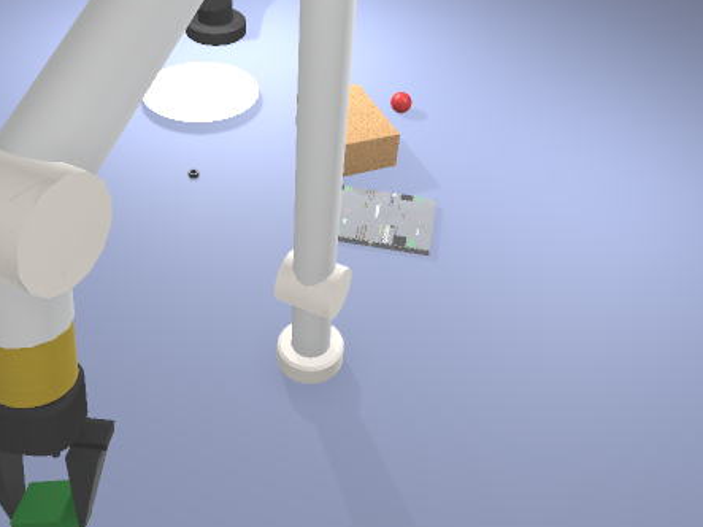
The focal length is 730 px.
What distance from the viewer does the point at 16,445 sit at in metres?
0.44

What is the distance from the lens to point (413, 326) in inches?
41.86

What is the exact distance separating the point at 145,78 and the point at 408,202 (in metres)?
0.87

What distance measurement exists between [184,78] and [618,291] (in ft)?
3.09

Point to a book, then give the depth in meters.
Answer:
(386, 219), 1.211 meters

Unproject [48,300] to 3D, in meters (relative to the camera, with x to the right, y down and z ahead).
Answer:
(-0.161, 0.019, 0.393)

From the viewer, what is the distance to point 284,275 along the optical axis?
2.891 ft

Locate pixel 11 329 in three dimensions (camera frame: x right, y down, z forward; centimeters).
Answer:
(-18.0, 3.4, 39.2)

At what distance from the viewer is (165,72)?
1488 mm

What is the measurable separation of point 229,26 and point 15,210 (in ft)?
4.53

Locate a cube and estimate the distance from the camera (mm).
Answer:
[48,519], 497 mm

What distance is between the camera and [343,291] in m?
0.91

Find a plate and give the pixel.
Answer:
(202, 92)

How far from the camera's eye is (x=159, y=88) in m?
1.46

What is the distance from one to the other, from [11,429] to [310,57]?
0.40 meters

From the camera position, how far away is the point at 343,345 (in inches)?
38.96

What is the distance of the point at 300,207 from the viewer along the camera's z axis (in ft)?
2.62
